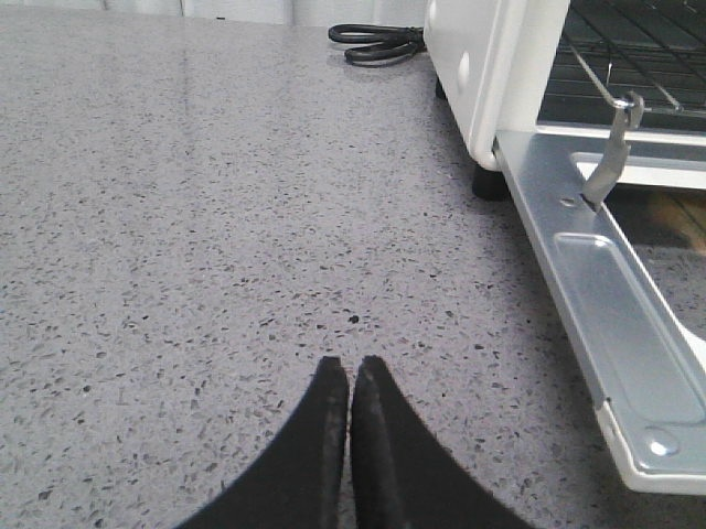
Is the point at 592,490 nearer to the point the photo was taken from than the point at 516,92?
yes
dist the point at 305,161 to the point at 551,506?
21.3 centimeters
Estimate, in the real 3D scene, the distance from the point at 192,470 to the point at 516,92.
19.1 centimeters
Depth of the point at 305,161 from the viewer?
30.7 centimeters
